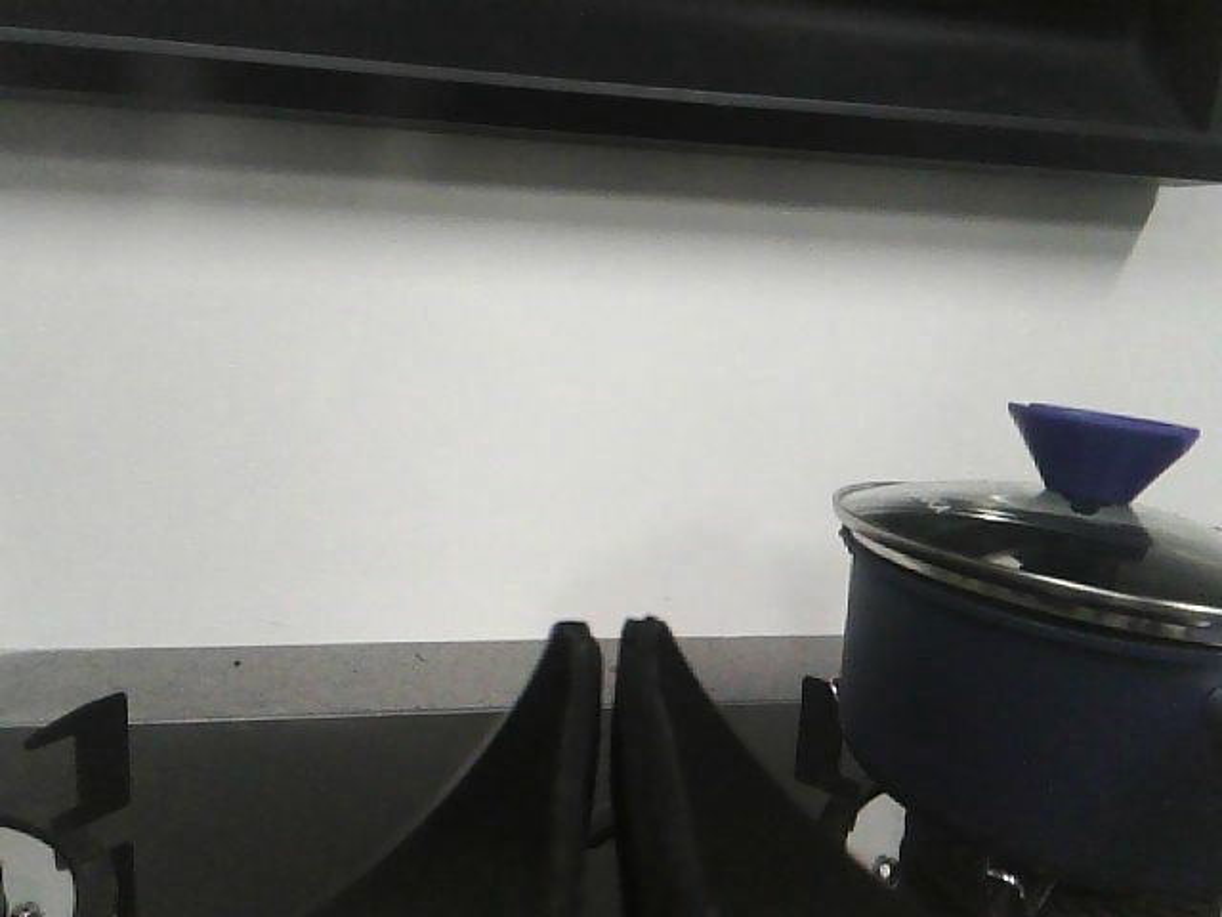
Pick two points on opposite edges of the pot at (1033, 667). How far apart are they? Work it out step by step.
Actual size ~ 14.7 cm
Edge pixels: (1028, 405), (1028, 870)
Apparent size = 870 - 405 = 465 px
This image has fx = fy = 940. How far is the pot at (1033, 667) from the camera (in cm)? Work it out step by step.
Depth = focal length * actual size / apparent size = 940 * 14.7 / 465 = 29.7 cm
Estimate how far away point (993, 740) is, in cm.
28.7
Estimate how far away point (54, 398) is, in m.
0.51
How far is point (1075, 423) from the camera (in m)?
0.31
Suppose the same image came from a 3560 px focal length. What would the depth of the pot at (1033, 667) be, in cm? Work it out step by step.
Depth = focal length * actual size / apparent size = 3560 * 14.7 / 465 = 112.5 cm
